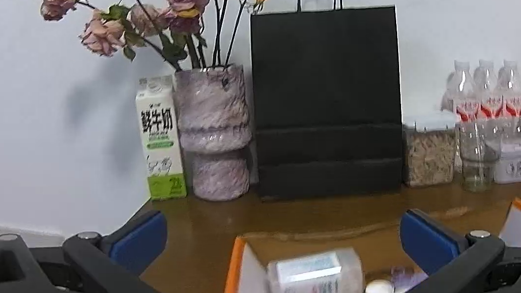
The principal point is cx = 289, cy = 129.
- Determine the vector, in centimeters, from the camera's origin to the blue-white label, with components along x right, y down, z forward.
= (2.8, 13.6, 30.2)
